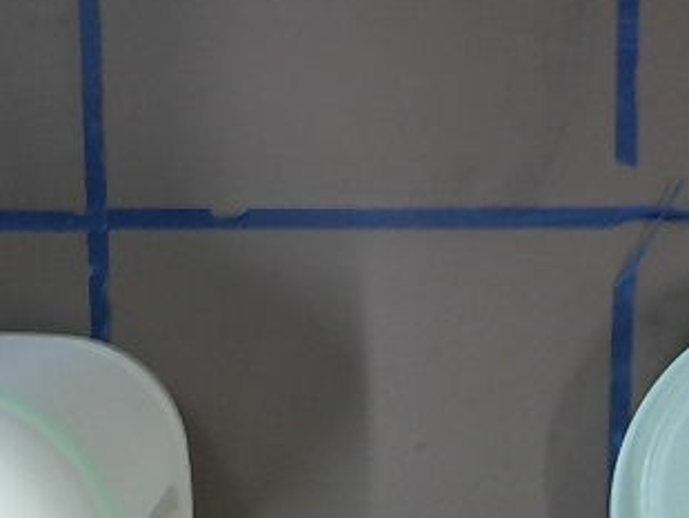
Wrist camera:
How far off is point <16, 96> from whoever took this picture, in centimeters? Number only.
48.7

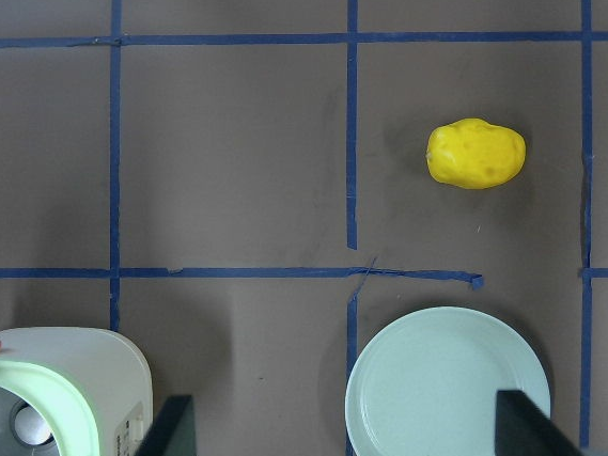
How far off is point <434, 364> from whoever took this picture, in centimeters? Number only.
50.1

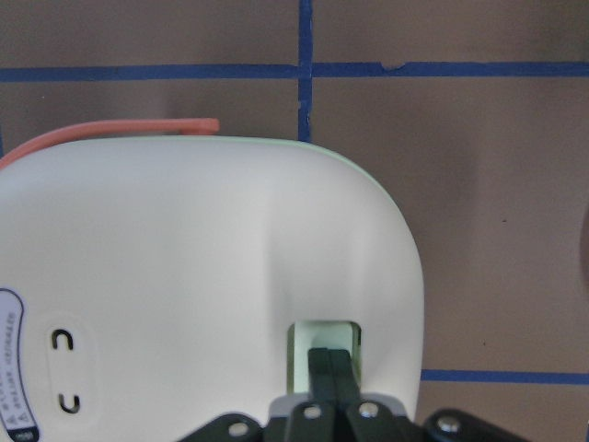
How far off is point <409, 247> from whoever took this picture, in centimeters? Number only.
17.8

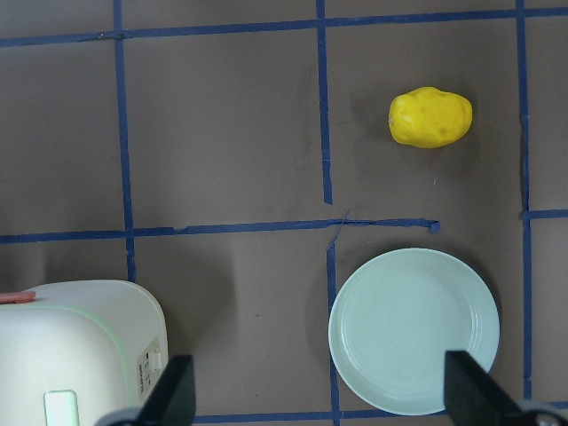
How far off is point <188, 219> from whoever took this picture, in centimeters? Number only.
50.5

